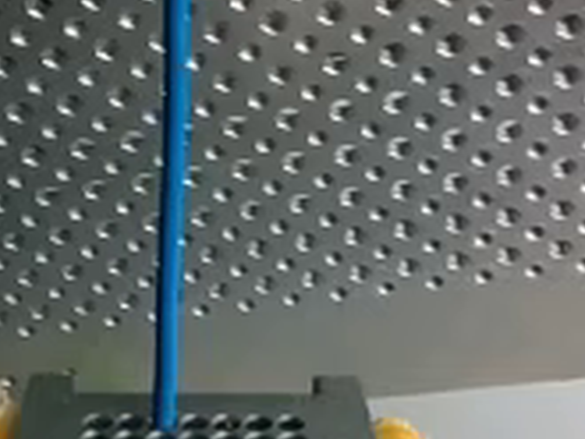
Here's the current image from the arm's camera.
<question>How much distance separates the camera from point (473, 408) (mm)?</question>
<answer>Around 506 mm</answer>
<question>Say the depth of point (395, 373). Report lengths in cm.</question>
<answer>Around 49.0 cm</answer>
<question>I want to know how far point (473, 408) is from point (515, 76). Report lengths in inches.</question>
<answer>Around 6.9 in</answer>
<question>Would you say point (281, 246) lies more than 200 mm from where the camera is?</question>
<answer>Yes</answer>
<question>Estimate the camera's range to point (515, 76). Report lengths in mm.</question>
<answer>Around 403 mm</answer>
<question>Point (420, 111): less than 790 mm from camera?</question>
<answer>Yes</answer>
